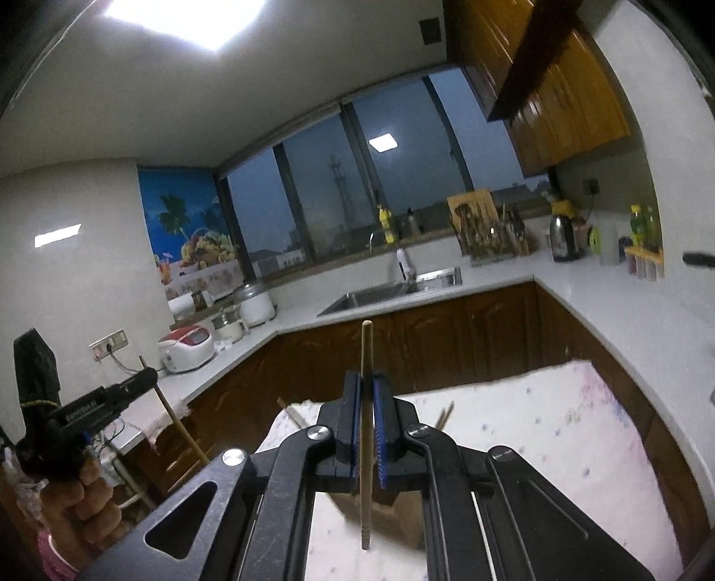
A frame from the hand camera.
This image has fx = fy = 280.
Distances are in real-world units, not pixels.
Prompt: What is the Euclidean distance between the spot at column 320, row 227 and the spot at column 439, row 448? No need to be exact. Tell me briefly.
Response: Straight line: 7 feet.

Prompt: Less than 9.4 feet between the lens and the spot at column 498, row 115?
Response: yes

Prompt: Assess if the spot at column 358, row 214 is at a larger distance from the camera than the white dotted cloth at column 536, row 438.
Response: yes

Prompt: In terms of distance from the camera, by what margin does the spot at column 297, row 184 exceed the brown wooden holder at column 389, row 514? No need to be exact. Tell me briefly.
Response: Estimated 6 feet.

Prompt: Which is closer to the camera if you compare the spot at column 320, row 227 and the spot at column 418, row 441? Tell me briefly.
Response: Going with the spot at column 418, row 441.

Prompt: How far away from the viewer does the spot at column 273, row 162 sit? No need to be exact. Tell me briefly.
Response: 7 feet from the camera.

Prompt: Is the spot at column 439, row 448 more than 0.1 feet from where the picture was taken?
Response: yes

